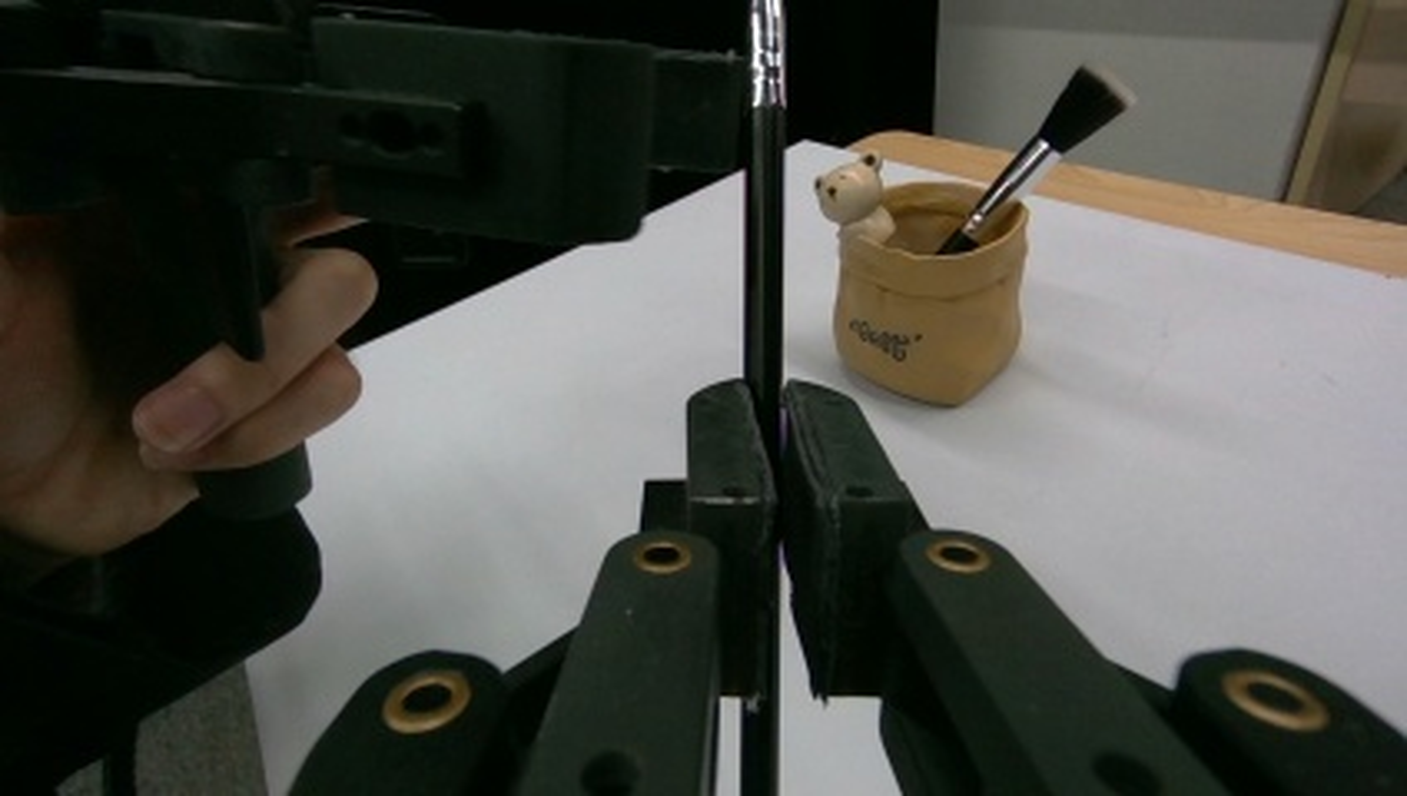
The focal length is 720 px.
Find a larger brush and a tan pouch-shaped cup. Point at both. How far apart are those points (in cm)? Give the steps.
Larger brush: at (1046, 150), depth ~ 28.3 cm
Tan pouch-shaped cup: at (930, 313), depth ~ 29.6 cm
Offset across the image ~ 7.6 cm
Depth offset = 29.6 - 28.3 = 1.3 cm
Distance = sqrt(offset across the image**2 + depth offset**2) = sqrt(7.6**2 + 1.3**2) = 7.7 cm
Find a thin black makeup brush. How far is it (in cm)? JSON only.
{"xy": [764, 250], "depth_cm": 8.8}
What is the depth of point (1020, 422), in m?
0.308
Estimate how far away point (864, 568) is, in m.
0.075
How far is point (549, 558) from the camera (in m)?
0.298
